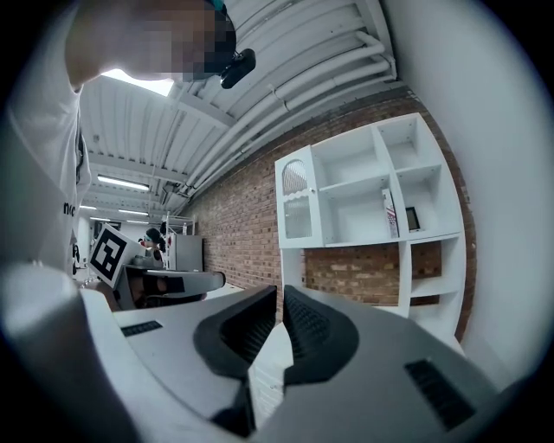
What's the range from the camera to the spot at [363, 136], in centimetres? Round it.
63 cm

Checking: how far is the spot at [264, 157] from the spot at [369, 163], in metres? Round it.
1.18 m

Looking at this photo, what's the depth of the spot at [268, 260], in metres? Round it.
1.31 m

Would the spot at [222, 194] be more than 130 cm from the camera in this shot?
Yes

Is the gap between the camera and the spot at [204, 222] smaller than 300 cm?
Yes

